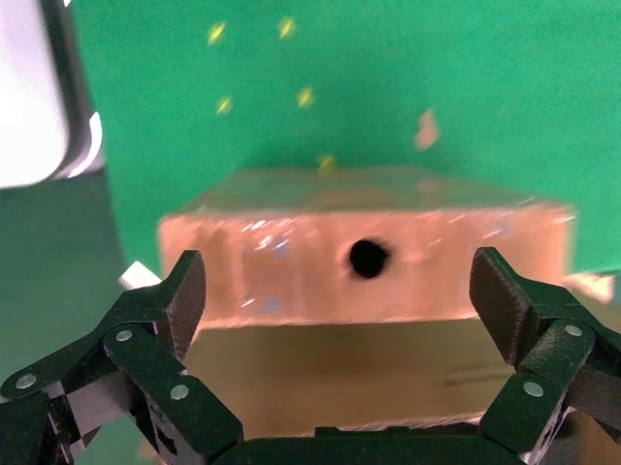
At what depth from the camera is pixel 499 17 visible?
35.7 cm

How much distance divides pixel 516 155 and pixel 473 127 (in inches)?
1.88

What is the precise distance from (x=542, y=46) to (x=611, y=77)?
0.067 metres

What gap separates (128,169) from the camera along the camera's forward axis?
15.88 inches

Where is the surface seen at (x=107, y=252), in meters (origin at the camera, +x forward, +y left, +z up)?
(0.429, 0.206, -0.020)

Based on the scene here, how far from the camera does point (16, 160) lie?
40.6 centimetres

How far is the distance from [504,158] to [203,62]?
0.932 feet

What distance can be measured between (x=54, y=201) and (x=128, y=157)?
0.093 metres

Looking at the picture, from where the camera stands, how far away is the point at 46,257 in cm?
43.3

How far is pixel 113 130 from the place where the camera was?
39.4 centimetres

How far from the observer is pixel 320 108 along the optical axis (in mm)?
381

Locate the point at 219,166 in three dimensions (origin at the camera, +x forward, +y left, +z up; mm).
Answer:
(398, 85, 62)

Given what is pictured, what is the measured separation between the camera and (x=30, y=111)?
1.291 ft

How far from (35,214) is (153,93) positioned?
0.176 meters

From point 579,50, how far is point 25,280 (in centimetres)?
57.5

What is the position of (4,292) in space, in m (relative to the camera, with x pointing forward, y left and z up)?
(0.446, 0.325, -0.064)

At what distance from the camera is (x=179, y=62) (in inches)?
14.84

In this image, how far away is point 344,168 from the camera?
39.1 centimetres
